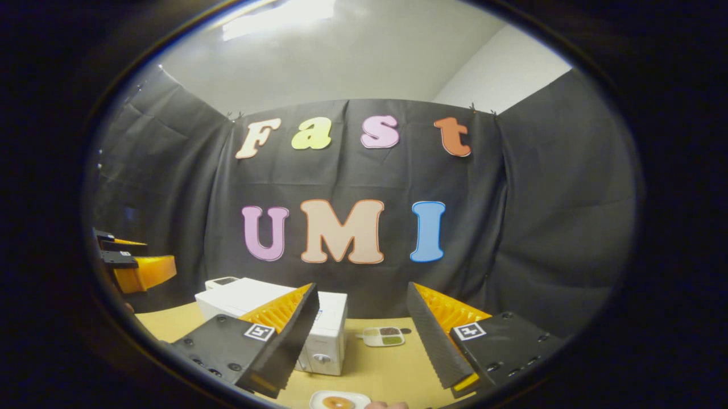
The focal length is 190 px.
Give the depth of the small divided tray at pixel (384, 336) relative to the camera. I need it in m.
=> It's 0.559 meters away.
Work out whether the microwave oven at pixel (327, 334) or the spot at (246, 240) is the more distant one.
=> It's the spot at (246, 240).
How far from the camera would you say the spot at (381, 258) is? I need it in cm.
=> Its depth is about 76.9 centimeters.
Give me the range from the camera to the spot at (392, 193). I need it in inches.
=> That's 31.7 inches.
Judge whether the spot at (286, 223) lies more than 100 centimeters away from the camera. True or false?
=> False.
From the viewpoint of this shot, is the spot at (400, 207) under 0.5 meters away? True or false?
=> False.
